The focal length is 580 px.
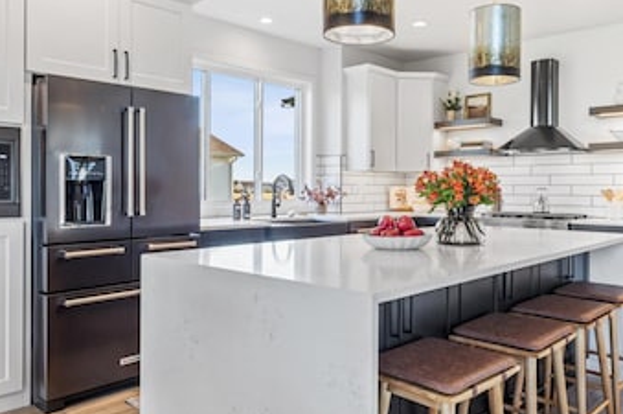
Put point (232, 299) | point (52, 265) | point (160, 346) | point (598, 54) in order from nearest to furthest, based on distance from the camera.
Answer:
point (232, 299) → point (160, 346) → point (52, 265) → point (598, 54)

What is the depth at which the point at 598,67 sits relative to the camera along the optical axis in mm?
4961

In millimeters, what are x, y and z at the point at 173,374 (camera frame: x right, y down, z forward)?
(-493, 605, 2182)

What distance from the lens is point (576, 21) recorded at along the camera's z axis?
15.6 ft

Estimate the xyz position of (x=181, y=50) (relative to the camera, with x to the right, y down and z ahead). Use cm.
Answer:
(-81, -99, 367)

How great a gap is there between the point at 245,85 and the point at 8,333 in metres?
2.94

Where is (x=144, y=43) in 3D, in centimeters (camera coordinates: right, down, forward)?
(-99, -99, 351)

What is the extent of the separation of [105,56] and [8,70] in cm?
52

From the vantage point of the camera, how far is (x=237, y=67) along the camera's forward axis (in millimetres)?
5088

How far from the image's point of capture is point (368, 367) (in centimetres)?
149

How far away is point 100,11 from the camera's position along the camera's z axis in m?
3.32

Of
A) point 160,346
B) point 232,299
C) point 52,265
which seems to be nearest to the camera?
point 232,299

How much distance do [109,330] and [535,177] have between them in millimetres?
4091

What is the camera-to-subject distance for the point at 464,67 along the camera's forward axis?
6.03 metres

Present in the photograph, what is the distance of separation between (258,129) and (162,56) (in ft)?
6.00

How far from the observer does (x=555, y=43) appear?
523cm

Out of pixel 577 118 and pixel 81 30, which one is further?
pixel 577 118

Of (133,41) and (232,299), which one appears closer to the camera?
(232,299)

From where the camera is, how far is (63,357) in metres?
3.13

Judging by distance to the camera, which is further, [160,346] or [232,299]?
[160,346]

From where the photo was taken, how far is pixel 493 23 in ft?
8.95

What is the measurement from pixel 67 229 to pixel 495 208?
4087 mm

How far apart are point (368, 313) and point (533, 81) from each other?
14.8ft
